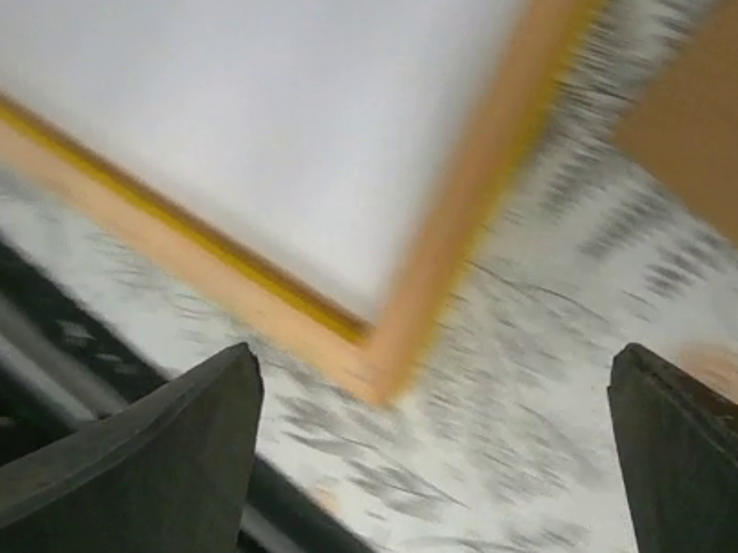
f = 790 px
[request] Along the viewing direction, how far away is pixel (38,144)?
[reply] 301 millimeters.
[request] From this vantage point, how far off is pixel (142,19)?
[reply] 290 millimeters.
[request] Is it more than 190 millimeters from the camera to pixel (611,494)? (yes/no)
[reply] Yes.
